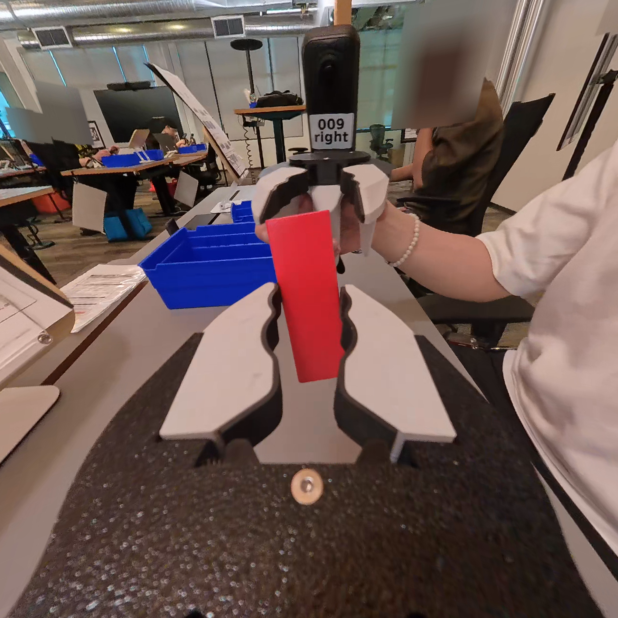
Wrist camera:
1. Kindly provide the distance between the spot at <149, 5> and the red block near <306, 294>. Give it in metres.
6.64 metres
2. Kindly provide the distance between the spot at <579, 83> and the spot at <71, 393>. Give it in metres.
3.89 metres
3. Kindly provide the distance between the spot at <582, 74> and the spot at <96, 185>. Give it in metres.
4.73 metres
